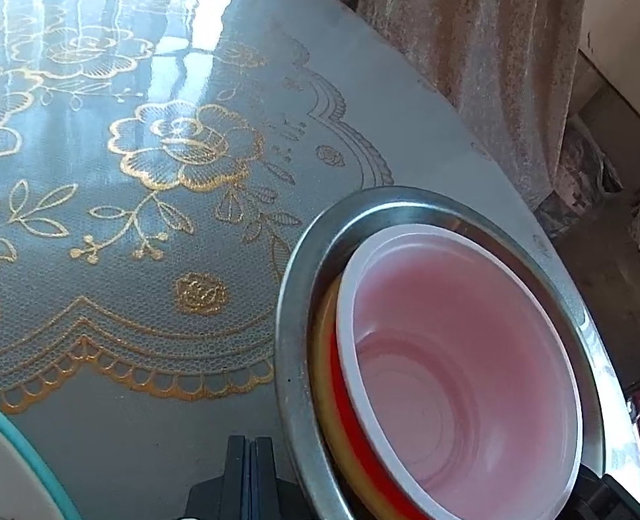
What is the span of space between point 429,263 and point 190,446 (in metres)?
0.111

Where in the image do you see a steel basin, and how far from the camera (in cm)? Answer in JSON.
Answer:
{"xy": [299, 288], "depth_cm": 11.0}

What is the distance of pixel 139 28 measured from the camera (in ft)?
0.970

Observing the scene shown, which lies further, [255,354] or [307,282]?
[255,354]

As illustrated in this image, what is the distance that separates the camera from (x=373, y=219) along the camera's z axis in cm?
14.4

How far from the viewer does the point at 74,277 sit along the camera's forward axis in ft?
0.462

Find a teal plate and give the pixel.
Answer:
[34, 461]

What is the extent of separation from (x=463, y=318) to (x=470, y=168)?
0.243 metres

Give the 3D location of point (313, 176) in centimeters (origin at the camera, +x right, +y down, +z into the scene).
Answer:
(-0.3, -5.0, 24.2)

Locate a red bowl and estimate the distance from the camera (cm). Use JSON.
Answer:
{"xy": [344, 413], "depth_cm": 9.3}

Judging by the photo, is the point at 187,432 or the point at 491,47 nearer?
the point at 187,432

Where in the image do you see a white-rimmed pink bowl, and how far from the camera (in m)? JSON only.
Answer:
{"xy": [457, 388], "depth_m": 0.160}

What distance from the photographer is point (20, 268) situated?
132mm

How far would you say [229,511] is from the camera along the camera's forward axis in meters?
0.073

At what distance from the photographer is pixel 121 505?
10.0 cm

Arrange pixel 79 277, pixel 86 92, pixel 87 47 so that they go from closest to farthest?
pixel 79 277 < pixel 86 92 < pixel 87 47

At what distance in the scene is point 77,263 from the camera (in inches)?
5.71

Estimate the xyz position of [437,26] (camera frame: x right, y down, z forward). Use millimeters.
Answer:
(276, -523, 769)

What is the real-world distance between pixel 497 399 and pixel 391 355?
5.0 cm

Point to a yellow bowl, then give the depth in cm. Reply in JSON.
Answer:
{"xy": [322, 342], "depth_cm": 10.5}

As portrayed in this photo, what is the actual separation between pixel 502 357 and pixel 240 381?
108 millimetres

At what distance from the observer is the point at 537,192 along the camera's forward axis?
1.313 meters
